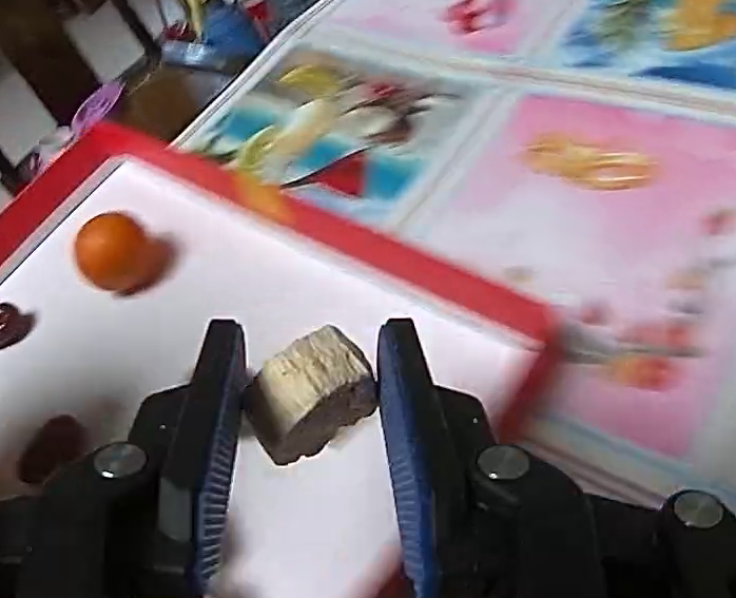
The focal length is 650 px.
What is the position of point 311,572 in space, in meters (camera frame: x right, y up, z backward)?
(-0.014, -0.077, -0.171)

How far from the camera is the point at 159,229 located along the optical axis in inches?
11.08

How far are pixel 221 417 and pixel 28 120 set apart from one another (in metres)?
2.960

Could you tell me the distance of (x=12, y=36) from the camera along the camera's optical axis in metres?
0.937

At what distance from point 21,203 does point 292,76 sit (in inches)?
6.29

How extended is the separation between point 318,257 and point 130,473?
0.556ft

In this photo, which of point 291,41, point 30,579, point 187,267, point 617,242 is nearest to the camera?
point 30,579

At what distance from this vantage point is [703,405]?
164 millimetres

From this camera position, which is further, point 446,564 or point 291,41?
point 291,41

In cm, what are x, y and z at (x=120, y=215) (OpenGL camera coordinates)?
(-10.1, 3.2, -25.0)

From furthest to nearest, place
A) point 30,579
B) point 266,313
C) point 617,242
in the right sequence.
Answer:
point 266,313, point 617,242, point 30,579

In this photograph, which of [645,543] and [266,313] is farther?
[266,313]

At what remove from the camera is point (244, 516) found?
0.187 meters

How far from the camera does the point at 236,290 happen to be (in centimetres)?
24.5

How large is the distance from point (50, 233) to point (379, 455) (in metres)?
0.222

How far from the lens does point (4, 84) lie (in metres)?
3.003

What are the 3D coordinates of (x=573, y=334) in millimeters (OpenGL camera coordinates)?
(64, -13, -196)

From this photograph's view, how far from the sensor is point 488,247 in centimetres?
22.8

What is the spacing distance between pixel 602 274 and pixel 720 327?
4.4 cm

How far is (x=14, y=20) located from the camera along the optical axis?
93.0 cm

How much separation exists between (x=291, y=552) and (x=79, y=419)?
10.4cm

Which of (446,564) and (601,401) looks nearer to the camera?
(446,564)

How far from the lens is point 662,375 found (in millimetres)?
175
